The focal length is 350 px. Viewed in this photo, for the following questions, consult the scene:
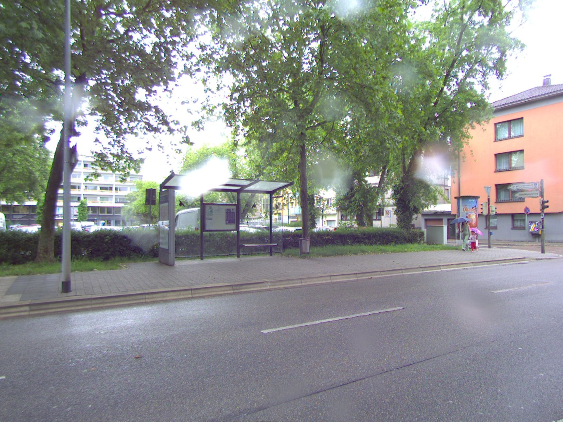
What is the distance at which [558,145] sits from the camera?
29.4 meters

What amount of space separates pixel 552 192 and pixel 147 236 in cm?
3227

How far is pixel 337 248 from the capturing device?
49.1ft

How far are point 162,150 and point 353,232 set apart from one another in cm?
1117

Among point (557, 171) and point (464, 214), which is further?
point (557, 171)

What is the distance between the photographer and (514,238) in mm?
31227

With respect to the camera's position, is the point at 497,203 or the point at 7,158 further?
the point at 7,158

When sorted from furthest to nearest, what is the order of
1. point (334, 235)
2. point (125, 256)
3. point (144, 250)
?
point (334, 235)
point (144, 250)
point (125, 256)

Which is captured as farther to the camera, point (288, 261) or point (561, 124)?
point (561, 124)

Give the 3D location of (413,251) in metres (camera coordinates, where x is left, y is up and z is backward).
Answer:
(-5.71, -1.71, -15.28)

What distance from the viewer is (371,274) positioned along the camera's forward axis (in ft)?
34.4

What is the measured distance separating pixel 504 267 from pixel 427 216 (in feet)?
94.1

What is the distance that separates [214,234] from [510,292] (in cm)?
1228

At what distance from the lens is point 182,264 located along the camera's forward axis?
10482mm

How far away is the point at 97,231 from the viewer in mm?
12438

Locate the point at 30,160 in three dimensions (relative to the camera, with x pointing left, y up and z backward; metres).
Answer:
(34.36, 6.58, -46.13)

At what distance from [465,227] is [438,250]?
3.41 meters

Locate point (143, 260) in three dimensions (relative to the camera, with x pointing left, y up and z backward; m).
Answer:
(4.64, -1.60, -11.47)

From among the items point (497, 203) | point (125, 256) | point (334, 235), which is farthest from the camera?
point (497, 203)

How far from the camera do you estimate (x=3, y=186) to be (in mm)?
53727

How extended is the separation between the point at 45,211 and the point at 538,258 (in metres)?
18.9

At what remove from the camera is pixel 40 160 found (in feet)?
159

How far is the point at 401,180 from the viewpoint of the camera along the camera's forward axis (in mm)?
21262
